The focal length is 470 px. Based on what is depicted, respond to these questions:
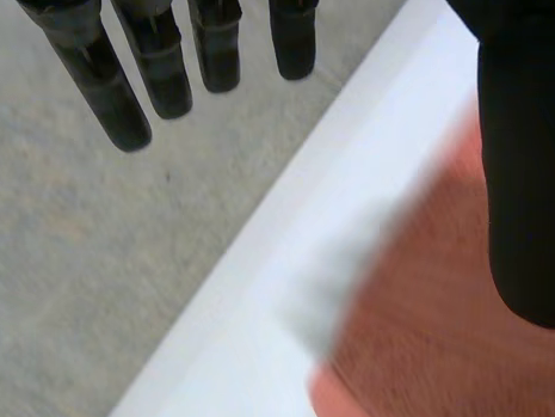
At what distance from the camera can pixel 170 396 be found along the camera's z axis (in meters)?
0.370

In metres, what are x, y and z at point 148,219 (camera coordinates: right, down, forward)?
(-0.139, 0.012, 0.514)

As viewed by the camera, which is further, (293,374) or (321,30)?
(321,30)

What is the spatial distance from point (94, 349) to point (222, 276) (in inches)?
6.51

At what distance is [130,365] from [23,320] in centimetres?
11.8

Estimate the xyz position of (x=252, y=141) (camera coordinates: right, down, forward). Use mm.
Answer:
(-28, -75, 541)

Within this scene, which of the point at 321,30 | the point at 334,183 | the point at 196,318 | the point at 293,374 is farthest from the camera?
the point at 321,30

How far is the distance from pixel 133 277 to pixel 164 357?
0.315 ft

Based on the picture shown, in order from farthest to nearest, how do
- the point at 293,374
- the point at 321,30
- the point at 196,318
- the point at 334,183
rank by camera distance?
the point at 321,30 → the point at 196,318 → the point at 334,183 → the point at 293,374

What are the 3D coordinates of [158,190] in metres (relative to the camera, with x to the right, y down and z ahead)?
(-0.128, -0.019, 0.516)

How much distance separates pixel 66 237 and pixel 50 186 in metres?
0.053

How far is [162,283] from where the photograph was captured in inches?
20.51

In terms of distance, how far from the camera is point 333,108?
0.538 meters

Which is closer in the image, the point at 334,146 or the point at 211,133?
the point at 334,146

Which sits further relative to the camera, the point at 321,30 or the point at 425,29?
the point at 321,30

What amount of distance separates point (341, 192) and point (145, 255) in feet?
0.870

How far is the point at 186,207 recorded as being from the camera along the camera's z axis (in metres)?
0.524

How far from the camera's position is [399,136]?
1.054 ft

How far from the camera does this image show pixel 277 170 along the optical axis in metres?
0.548

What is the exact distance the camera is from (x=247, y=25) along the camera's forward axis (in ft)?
1.754

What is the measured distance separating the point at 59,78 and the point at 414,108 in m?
0.356

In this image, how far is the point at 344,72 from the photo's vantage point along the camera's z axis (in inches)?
22.30

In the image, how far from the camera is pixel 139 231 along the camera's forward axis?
20.15 inches
